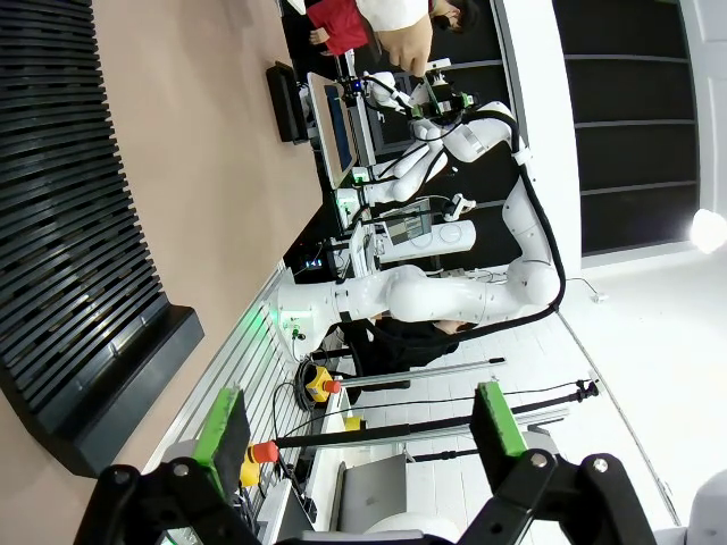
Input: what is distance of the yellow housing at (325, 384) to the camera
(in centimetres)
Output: About 113.2 cm
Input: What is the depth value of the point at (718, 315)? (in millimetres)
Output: About 3314 mm
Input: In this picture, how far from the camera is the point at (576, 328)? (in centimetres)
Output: About 390.0 cm
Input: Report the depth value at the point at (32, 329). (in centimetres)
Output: About 19.4 cm
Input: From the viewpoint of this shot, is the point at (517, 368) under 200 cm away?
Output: No
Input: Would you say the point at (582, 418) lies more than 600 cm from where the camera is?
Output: No
